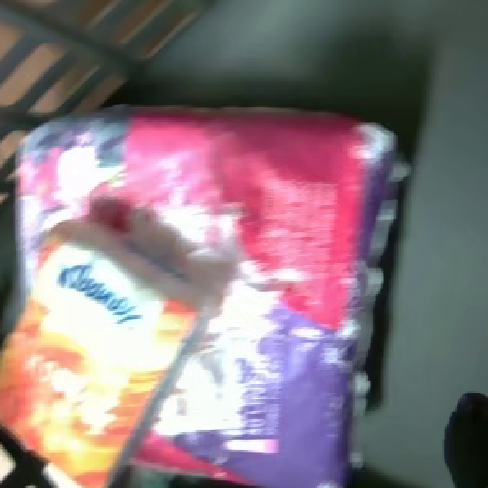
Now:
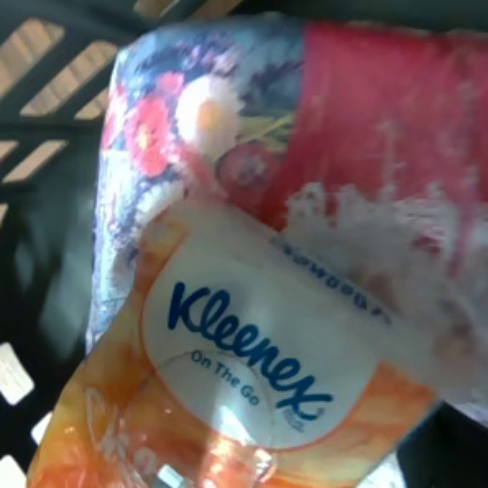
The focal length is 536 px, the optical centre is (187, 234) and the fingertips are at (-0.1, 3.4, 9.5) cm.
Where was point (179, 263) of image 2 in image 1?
[62, 251]
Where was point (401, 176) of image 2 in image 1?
[184, 193]
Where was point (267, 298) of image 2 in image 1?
[109, 266]
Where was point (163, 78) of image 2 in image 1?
[52, 150]
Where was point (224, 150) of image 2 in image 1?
[89, 189]
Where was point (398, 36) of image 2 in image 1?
[176, 119]
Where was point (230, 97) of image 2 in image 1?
[90, 158]
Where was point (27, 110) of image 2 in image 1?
out of view
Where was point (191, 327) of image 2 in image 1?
[70, 286]
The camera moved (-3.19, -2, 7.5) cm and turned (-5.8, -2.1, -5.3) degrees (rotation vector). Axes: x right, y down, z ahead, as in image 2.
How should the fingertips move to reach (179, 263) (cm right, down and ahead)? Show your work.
In image 1: (62, 251)
Lens distortion: small
With the camera's turn undone = (62, 251) rotated by (5.8, 2.1, 5.3) degrees = (84, 186)
Disparity in x = 84 - 179 = -95 px
Pixels from centre = 84 - 187 = -103 px
Depth = (focal length · move right - pixels from centre · move ahead) / disparity = (536 · (-3.19) - (-103) · 7.5) / (-95) = (-1709.84 - (-772.5)) / (-95) = -937.34 / (-95) = 9.9 cm
Right of the camera = (x - centre x) · depth / focal length = (179 - 187) · 9.9 / 536 = -0.1 cm
Down from the camera = (y - centre y) · depth / focal length = (263 - 234) · 9.9 / 536 = 0.5 cm
From the fingertips = (right, down, depth) - fingertips = (-0.1, 0.5, 9.9) - (-0.1, 3.4, 9.5) = (0.0, -2.9, 0.4) cm
Would the fingertips close on that exact spot? no
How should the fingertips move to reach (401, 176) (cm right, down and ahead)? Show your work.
In image 1: (184, 193)
Lens distortion: small
With the camera's turn undone = (184, 193) rotated by (5.8, 2.1, 5.3) degrees = (210, 139)
Disparity in x = 210 - 401 = -191 px
Pixels from centre = 210 - 187 = 23 px
Depth = (focal length · move right - pixels from centre · move ahead) / disparity = (536 · (-3.19) - 23 · 7.5) / (-191) = (-1709.84 - 172.5) / (-191) = -1882.34 / (-191) = 9.9 cm
Right of the camera = (x - centre x) · depth / focal length = (401 - 187) · 9.9 / 536 = 4.0 cm
Down from the camera = (y - centre y) · depth / focal length = (176 - 234) · 9.9 / 536 = -1.1 cm
From the fingertips = (right, down, depth) - fingertips = (4.0, -1.1, 9.9) - (-0.1, 3.4, 9.5) = (4.1, -4.5, 0.4) cm
Would the fingertips close on that exact spot? no
